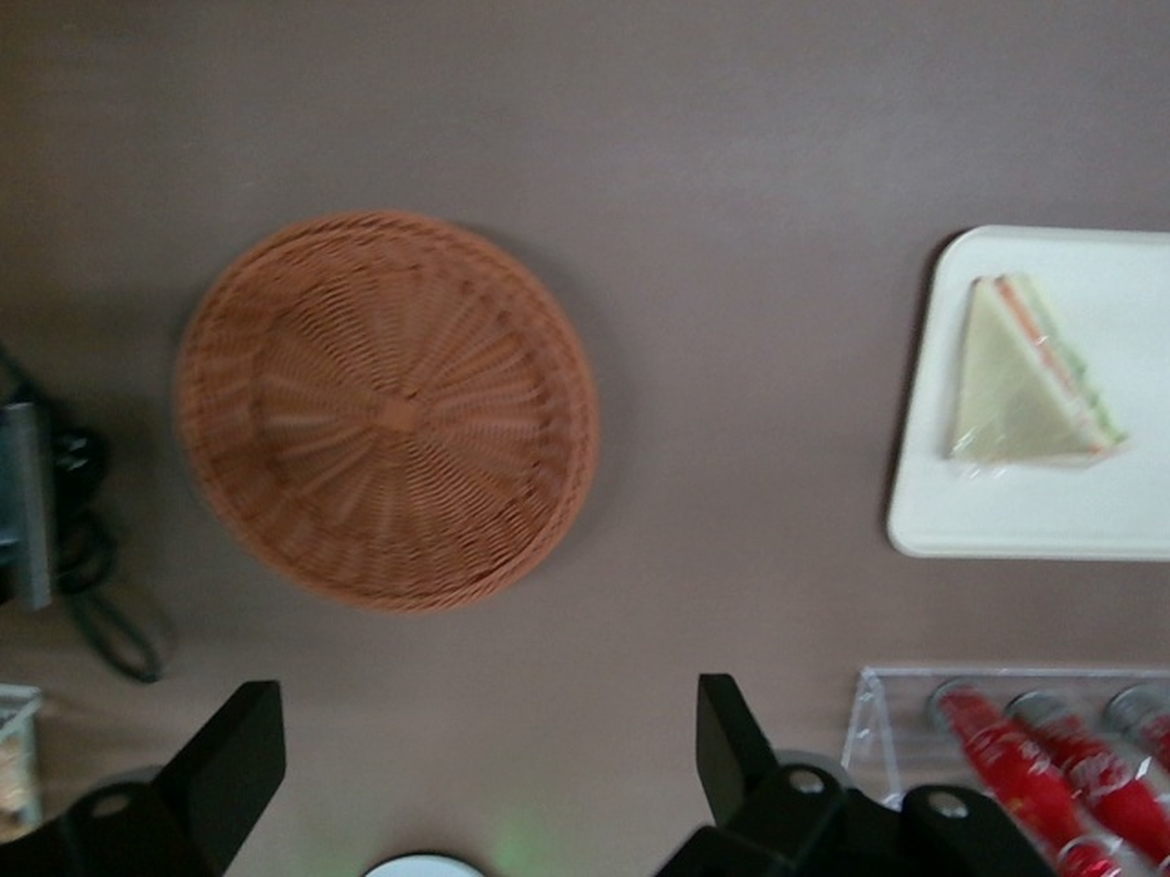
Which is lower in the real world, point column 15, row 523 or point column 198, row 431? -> Point column 198, row 431 is lower.
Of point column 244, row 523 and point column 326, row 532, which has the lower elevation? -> Point column 326, row 532 is lower.
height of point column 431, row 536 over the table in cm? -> Its height is 1.5 centimeters.
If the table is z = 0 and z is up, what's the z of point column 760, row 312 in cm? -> It's 0.0 centimeters up.
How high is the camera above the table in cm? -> It's 53.4 centimeters up.
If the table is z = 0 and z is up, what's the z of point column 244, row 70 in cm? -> Its height is 0.0 centimeters.
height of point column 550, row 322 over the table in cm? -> It's 4.4 centimeters up.
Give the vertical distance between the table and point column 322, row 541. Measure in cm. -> Its height is 2.6 centimeters.
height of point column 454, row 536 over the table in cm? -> It's 1.8 centimeters up.
